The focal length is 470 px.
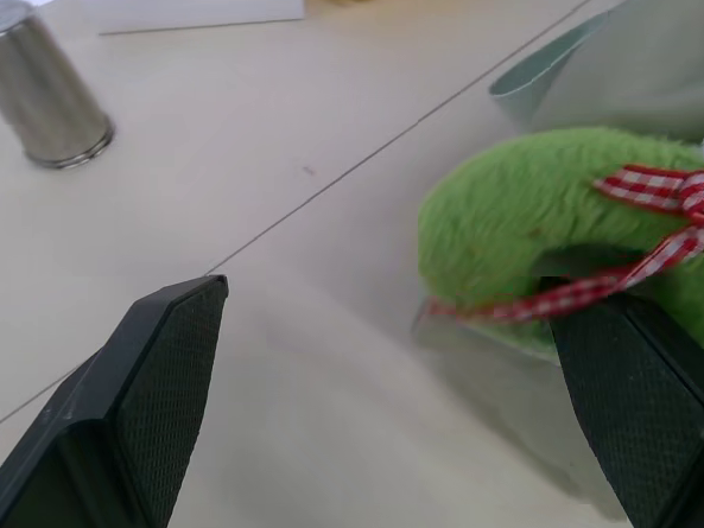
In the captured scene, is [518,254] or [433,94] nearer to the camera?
[518,254]

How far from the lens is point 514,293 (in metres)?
0.092

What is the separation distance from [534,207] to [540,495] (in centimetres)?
14.1

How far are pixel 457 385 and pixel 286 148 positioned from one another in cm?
18.9

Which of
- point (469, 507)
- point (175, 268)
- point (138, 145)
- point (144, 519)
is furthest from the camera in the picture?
point (138, 145)

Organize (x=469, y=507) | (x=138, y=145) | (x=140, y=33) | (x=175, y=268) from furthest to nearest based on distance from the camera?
(x=140, y=33)
(x=138, y=145)
(x=175, y=268)
(x=469, y=507)

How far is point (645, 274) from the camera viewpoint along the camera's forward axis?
2.99 inches

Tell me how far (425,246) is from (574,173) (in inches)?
1.12

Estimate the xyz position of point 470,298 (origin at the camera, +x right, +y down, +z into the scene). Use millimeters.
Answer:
(23, 7, 93)

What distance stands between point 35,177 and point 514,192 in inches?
13.45

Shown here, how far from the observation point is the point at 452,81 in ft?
1.123

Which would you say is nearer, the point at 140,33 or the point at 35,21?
the point at 35,21

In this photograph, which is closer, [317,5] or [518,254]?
[518,254]

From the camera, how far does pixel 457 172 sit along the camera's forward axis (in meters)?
0.088

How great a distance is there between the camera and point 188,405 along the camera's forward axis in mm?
78

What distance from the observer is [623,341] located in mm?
73

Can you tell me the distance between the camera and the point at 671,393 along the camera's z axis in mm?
64

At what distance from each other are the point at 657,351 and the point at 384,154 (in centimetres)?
24.8

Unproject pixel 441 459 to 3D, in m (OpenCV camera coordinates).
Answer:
(0.035, 0.078, 0.187)

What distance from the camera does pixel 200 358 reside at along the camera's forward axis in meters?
0.085

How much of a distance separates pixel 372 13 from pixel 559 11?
0.157m

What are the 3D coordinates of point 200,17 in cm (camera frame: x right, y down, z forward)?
(-13.4, -21.8, 40.5)

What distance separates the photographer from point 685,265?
3.03 inches
